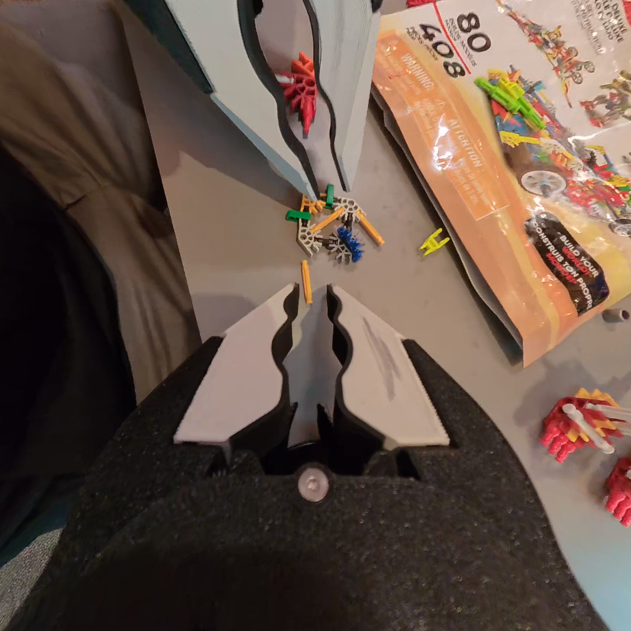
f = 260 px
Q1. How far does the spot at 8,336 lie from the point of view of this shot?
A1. 143mm.

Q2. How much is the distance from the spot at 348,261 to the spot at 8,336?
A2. 192mm.

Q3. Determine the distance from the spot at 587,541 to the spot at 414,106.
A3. 287mm.

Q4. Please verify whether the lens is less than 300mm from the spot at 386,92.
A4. Yes.

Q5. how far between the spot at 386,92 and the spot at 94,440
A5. 301mm.

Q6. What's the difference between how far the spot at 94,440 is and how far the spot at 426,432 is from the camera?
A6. 117mm.

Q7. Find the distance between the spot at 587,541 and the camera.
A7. 160mm.

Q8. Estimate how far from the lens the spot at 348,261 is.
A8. 163mm.

